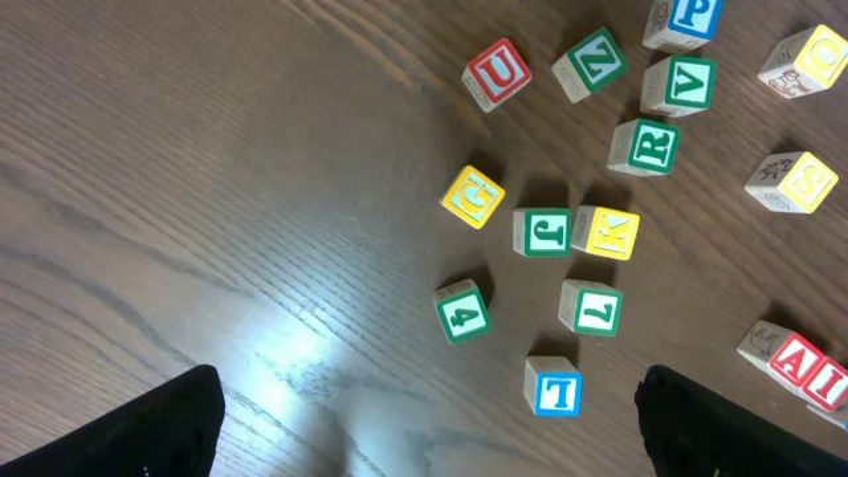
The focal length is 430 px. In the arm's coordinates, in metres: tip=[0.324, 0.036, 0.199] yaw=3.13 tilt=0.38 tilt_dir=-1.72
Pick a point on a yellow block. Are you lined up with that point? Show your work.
Yellow block: pixel (472, 198)
Going straight down, the gripper lands at: (408, 263)
Gap right in the image: about 0.038 m
Gap up in the image: about 0.045 m
Image right, in the arm's axes = (cos(yaw), sin(yaw)) = (cos(3.13), sin(3.13)) = (-1.000, 0.012)
Image up, in the arm's axes = (-sin(yaw), cos(yaw)) = (-0.012, -1.000)
Move = gap right * image right + gap up * image up = 0.038 * (-1.000, 0.012) + 0.045 * (-0.012, -1.000) = (-0.039, -0.045) m
Target = tip + move = (0.324, 0.036) + (-0.039, -0.045) = (0.285, -0.009) m
Length of the move = sqrt((-0.039)^2 + (-0.045)^2) = 0.060 m
Lined up (within 0.02 m)? 0.060 >= 0.02, so no
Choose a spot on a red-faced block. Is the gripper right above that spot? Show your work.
Red-faced block: pixel (496, 74)
Going straight down, the gripper lands at: (408, 263)
Gap right in the image: about 0.051 m
Gap up in the image: about 0.120 m
Image right, in the arm's axes = (cos(yaw), sin(yaw)) = (cos(3.13), sin(3.13)) = (-1.000, 0.012)
Image up, in the arm's axes = (-sin(yaw), cos(yaw)) = (-0.012, -1.000)
Move = gap right * image right + gap up * image up = 0.051 * (-1.000, 0.012) + 0.120 * (-0.012, -1.000) = (-0.052, -0.119) m
Target = tip + move = (0.324, 0.036) + (-0.052, -0.119) = (0.272, -0.083) m
Length of the move = sqrt((-0.052)^2 + (-0.119)^2) = 0.130 m
Lined up (within 0.02 m)? 0.130 >= 0.02, so no
